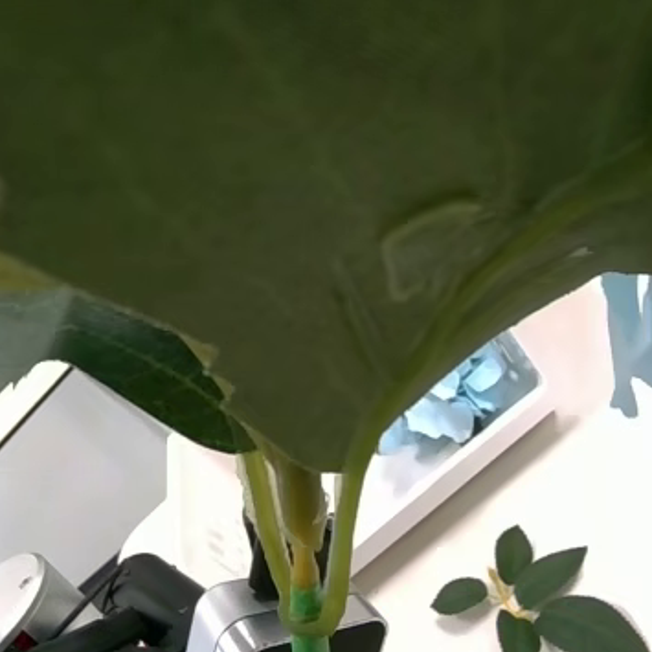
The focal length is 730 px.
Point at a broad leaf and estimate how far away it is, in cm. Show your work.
Pixel: (577, 625)
Endpoints: (540, 611), (646, 647)
Size in pixels = sqrt((646 - 540)^2 + (647 - 611)^2) = 112 px
Actual size ≈ 6.8 cm
Depth = focal length * actual size / size in pixels = 730 * 6.8 / 112 = 44.3 cm
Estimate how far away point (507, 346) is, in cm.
63.5
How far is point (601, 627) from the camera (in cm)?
44.0
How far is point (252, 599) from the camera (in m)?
0.171
